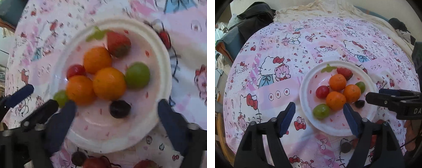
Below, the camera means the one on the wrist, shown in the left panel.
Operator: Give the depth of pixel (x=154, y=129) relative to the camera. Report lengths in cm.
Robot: 13.5
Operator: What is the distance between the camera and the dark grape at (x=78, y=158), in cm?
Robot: 17.1
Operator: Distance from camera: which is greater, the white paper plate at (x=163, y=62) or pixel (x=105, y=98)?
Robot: pixel (x=105, y=98)
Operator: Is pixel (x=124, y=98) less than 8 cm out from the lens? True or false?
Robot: false
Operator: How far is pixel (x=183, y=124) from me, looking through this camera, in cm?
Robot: 7.4
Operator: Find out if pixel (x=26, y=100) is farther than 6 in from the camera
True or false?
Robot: true
